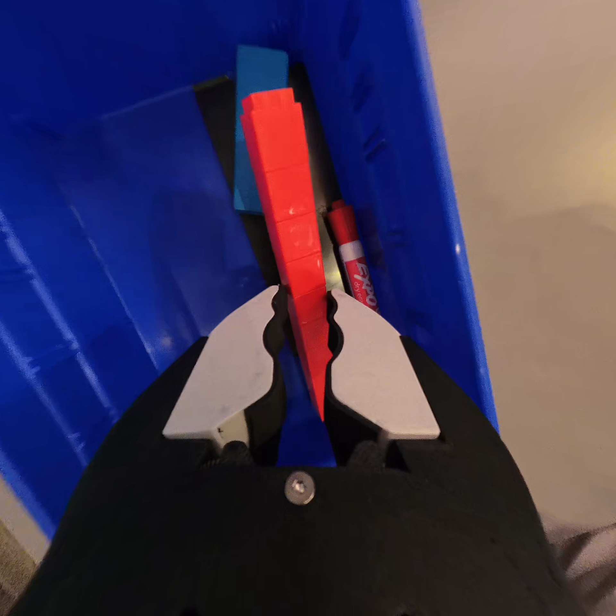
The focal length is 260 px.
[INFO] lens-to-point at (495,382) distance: 23.1 cm
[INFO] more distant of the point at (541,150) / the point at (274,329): The point at (541,150)
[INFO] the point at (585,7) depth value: 17.2 cm
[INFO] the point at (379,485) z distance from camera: 5.0 cm
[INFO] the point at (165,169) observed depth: 18.0 cm
